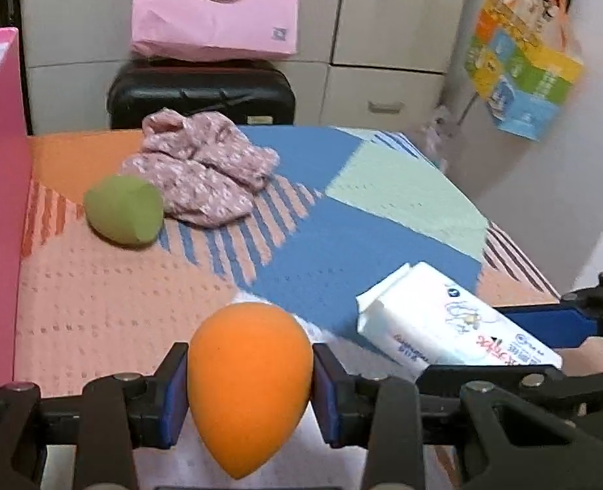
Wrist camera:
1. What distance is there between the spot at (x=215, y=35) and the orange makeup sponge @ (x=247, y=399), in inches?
About 33.6 inches.
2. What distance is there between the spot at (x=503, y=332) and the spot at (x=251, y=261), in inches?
About 6.0 inches.
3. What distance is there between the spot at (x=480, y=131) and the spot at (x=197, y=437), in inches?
About 43.8 inches.
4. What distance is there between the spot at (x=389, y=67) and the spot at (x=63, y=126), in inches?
About 31.8 inches.
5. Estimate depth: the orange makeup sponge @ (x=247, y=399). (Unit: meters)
About 0.120 meters.
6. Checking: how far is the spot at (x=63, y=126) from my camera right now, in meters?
About 1.001 meters.
